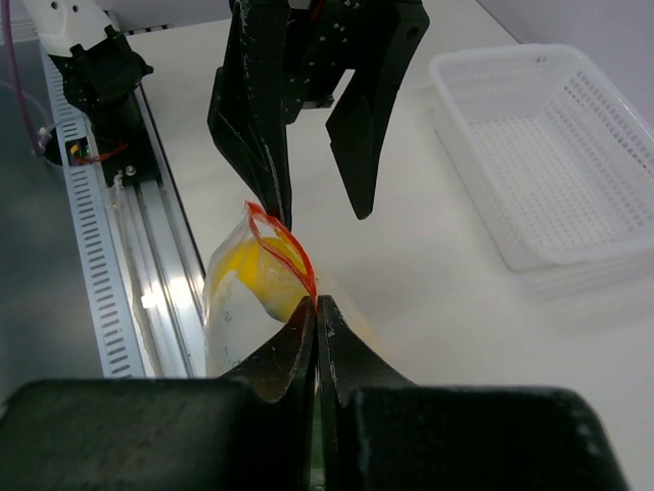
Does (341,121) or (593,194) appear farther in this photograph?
(593,194)

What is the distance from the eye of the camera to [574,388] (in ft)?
1.507

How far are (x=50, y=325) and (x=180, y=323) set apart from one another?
14.2 centimetres

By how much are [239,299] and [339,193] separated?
0.359 metres

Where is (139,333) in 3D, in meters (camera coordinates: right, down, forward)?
(-0.211, 0.095, 0.448)

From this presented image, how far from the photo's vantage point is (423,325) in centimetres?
48.1

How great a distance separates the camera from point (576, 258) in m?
0.425

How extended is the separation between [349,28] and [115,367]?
40.6cm

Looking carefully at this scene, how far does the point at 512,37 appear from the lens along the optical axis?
790 millimetres

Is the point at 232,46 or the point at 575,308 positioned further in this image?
the point at 575,308

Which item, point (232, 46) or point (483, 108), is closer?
point (232, 46)

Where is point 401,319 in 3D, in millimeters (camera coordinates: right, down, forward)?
(89, 85, 483)

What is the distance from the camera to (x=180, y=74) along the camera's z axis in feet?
2.152

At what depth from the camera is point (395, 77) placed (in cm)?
23.0

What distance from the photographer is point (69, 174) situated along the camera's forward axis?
54.1 centimetres

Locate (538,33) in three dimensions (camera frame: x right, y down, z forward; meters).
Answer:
(0.401, -0.409, 0.751)

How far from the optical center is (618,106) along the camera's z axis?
0.558m

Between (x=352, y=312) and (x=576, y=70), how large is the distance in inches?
20.19

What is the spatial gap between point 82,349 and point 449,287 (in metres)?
0.434

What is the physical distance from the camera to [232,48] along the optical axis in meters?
0.193

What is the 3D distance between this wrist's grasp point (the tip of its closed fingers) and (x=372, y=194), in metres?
0.125

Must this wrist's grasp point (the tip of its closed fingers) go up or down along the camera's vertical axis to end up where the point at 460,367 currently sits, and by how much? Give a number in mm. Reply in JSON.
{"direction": "down", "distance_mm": 117}

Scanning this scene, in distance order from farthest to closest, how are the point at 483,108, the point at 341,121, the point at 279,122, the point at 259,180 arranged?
1. the point at 483,108
2. the point at 341,121
3. the point at 259,180
4. the point at 279,122

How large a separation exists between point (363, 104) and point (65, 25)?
14.85 inches

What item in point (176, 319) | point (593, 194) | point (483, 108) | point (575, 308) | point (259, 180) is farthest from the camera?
point (483, 108)

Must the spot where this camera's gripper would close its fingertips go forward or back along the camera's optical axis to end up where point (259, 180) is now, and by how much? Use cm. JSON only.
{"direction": "forward", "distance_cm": 8.9}

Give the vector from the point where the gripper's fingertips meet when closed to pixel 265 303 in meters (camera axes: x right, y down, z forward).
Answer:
(-0.029, 0.008, 0.061)
